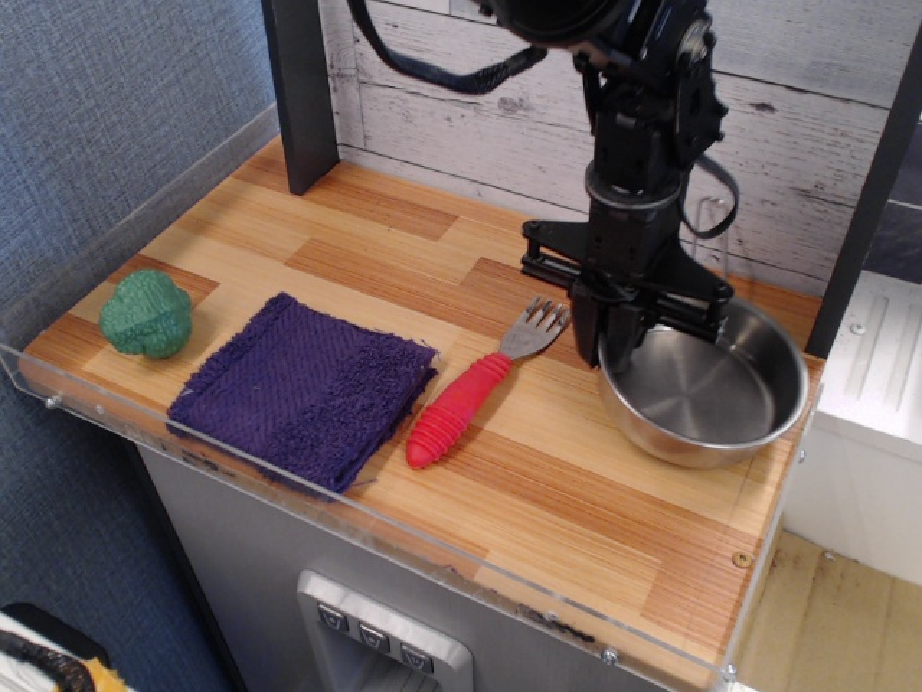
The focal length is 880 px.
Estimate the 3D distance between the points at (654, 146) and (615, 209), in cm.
3.2
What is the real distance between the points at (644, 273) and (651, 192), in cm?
4.4
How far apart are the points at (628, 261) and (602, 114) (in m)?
0.071
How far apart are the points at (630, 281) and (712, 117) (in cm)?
8.0
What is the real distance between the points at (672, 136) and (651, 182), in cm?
2.0
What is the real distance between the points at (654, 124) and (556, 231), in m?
0.093
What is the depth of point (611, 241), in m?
0.389
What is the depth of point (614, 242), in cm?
38.8
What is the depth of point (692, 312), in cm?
40.4
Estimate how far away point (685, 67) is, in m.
0.313
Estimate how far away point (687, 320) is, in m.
0.403
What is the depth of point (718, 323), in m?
0.398
